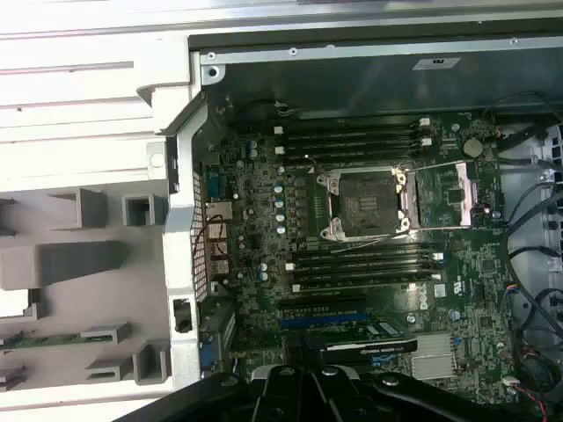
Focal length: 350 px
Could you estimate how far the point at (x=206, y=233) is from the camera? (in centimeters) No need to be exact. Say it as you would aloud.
Thirty-three centimetres

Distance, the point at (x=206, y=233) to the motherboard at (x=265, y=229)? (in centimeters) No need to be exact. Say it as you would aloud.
Six centimetres

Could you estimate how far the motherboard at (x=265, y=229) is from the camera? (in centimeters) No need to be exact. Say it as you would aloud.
Thirty-six centimetres

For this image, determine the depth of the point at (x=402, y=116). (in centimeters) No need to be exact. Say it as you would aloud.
Thirty-six centimetres

